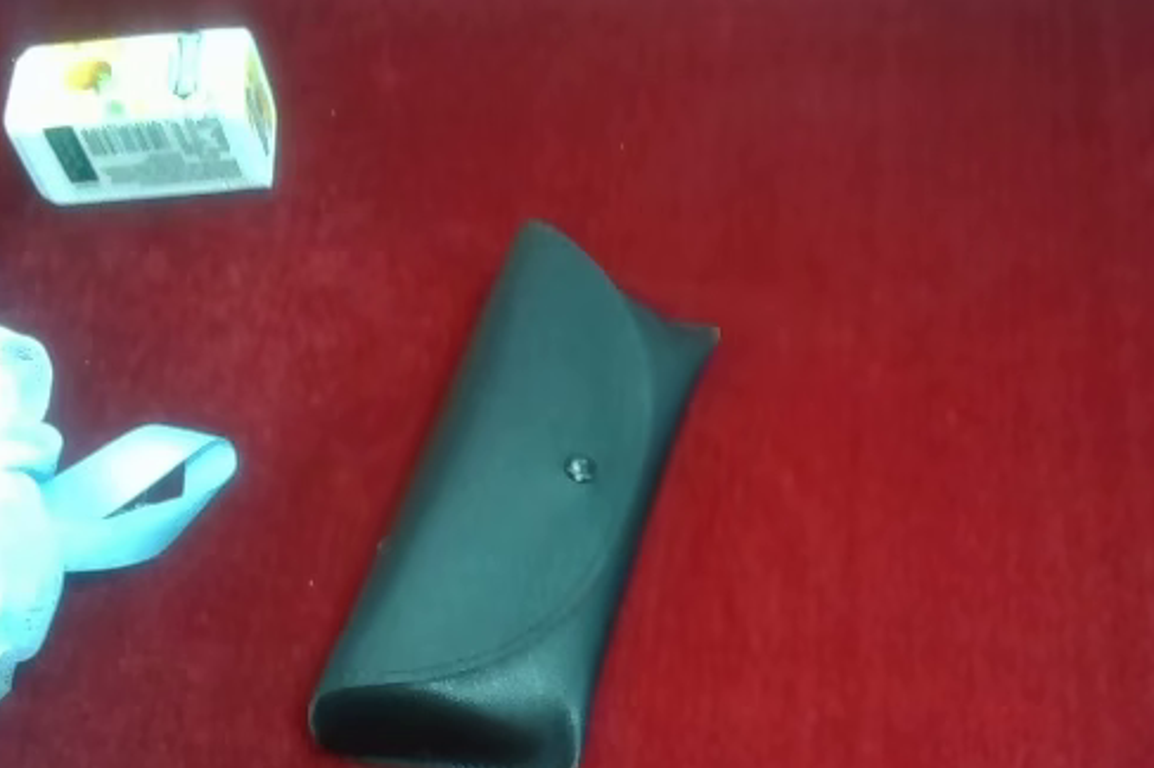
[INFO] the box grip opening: 0.05 m.
